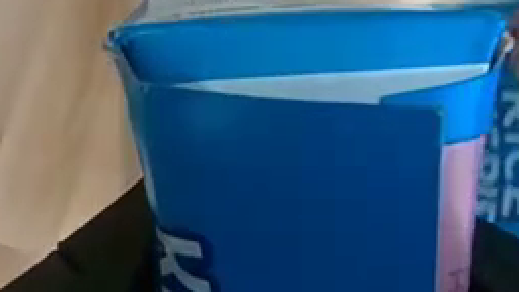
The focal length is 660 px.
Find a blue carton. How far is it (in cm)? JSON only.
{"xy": [311, 110], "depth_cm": 6.3}
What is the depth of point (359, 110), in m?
0.062
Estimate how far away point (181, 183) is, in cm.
6.6
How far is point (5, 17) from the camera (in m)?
0.339
